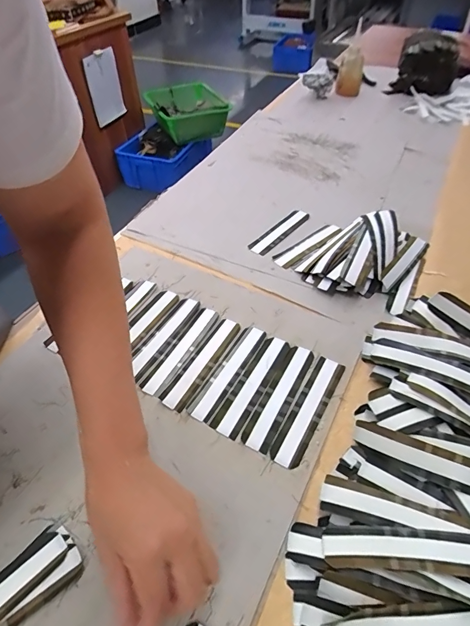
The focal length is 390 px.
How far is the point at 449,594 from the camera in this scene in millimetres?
298

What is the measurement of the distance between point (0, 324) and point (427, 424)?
0.499 meters

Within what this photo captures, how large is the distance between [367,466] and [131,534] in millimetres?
227

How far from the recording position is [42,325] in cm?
49.4

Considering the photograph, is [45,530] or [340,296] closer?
[45,530]

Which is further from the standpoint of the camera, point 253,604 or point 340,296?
point 340,296

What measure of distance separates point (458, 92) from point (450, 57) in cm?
11.0

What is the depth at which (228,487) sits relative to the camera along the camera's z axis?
373 millimetres

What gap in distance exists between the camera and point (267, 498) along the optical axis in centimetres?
36.3

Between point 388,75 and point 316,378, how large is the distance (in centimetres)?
106.3

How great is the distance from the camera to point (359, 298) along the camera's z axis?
543mm

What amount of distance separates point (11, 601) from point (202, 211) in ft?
1.921

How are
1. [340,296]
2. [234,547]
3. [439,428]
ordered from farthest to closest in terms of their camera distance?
[340,296]
[439,428]
[234,547]

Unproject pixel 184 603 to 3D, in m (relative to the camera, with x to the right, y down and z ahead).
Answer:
(-0.035, 0.202, 0.274)

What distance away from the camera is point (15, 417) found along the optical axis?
41.8cm

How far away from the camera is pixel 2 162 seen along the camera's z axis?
0.794 feet

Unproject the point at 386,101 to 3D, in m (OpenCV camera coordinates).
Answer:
(0.386, -0.541, 1.004)

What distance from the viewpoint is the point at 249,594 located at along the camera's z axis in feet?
1.031

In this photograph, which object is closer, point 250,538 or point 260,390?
point 250,538

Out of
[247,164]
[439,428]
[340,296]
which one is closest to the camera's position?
[439,428]

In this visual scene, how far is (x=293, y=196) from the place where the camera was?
2.317 ft

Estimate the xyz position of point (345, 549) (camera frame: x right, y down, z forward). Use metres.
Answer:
(0.090, 0.193, 0.322)

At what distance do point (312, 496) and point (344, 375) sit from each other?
14.4cm
